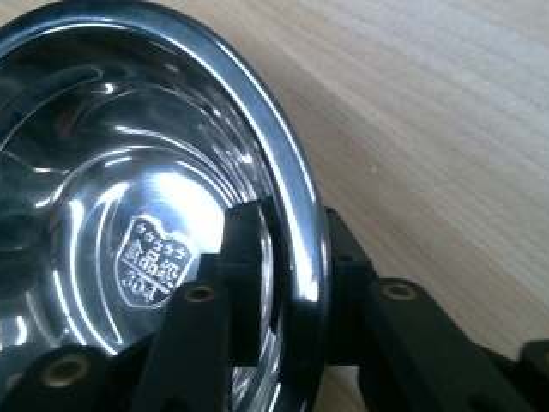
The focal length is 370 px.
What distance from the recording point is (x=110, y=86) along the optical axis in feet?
0.353

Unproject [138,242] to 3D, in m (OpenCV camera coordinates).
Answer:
(-0.045, 0.012, 0.120)

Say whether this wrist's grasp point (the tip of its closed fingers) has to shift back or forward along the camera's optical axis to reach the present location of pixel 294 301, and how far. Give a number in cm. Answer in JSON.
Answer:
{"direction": "back", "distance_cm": 4.2}

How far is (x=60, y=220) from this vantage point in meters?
0.132

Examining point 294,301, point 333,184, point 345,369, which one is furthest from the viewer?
point 333,184

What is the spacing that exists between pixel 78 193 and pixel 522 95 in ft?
0.469

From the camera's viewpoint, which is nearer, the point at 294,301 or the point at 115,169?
the point at 294,301

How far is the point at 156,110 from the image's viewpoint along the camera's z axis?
10.9 centimetres

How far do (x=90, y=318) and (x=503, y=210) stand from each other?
13.3 centimetres

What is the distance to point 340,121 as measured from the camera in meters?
0.117

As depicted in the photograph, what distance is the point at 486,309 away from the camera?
10.3cm

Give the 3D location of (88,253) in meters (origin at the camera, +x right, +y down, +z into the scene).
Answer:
(-0.066, 0.017, 0.128)

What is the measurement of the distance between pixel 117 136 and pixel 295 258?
0.081m

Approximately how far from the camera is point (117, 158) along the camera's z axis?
12.4 centimetres

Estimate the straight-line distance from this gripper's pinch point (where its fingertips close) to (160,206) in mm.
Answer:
38

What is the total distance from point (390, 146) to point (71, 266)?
4.57 inches

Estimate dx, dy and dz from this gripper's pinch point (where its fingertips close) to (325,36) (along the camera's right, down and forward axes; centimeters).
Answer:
(1.5, -6.1, 0.8)

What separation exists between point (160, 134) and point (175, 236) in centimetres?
3.2

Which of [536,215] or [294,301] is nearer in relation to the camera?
[294,301]

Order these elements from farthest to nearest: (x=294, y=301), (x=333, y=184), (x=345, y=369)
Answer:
(x=333, y=184)
(x=345, y=369)
(x=294, y=301)

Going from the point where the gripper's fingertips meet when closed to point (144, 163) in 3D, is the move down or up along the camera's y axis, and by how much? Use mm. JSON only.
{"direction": "up", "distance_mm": 20}

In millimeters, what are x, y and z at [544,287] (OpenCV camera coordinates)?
(69, 21, 100)

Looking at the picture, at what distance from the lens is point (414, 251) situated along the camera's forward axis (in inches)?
4.28

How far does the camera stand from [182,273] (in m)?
0.111

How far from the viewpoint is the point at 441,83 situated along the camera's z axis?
0.111 meters

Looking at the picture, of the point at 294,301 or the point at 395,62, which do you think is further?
the point at 395,62
